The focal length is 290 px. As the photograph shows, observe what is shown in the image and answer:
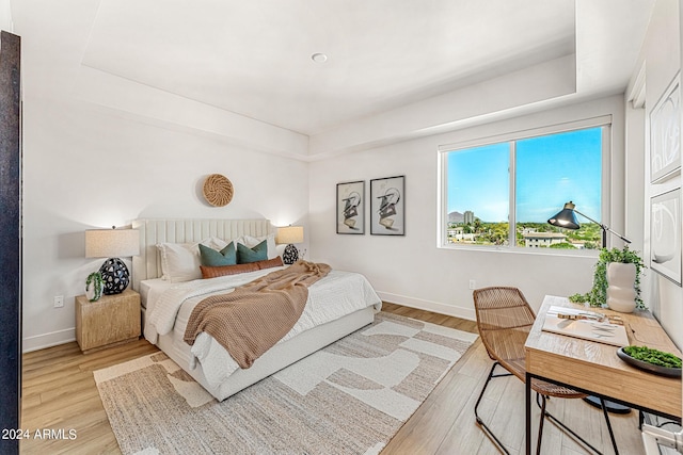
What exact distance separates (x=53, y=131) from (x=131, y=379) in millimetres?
2531

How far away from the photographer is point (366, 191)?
4664 millimetres

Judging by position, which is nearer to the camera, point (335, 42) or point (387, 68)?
point (335, 42)

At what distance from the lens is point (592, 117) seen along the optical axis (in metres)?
2.87

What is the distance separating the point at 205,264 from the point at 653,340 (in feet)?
11.7

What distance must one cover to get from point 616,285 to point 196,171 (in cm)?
437

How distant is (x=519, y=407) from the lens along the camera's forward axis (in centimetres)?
197

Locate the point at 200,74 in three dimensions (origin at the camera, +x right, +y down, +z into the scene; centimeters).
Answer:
(-144, -156, 297)

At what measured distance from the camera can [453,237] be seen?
13.0 ft

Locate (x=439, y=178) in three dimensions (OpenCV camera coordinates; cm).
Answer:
(132, -66, 394)

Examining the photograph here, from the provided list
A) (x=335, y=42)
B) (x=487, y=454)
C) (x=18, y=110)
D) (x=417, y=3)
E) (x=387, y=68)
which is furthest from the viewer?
(x=387, y=68)

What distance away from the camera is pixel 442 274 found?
12.8ft

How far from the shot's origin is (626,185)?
2.52 meters

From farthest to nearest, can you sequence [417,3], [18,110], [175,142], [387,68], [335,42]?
1. [175,142]
2. [387,68]
3. [335,42]
4. [417,3]
5. [18,110]

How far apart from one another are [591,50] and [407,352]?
2759mm

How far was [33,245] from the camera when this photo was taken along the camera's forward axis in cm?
278

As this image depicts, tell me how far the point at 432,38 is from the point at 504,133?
1592 millimetres

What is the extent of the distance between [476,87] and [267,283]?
121 inches

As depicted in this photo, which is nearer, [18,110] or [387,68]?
[18,110]

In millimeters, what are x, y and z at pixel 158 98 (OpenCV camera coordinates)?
(-2063, -1456, 3293)

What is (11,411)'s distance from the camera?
107cm

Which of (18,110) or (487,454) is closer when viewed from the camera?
(18,110)

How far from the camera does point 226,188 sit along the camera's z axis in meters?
4.17
